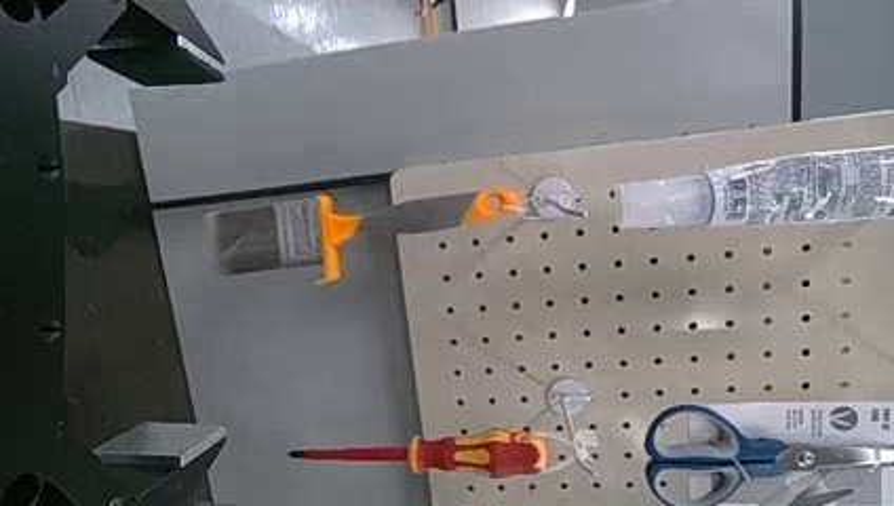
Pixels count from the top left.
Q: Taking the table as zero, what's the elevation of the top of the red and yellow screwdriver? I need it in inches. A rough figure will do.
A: 5
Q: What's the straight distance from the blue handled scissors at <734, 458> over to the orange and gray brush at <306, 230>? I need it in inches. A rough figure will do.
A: 13
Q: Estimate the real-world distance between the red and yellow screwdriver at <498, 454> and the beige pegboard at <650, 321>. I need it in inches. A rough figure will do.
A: 7
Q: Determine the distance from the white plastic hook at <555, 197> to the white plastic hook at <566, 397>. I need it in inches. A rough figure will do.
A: 7
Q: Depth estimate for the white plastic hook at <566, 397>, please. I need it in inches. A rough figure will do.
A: 16
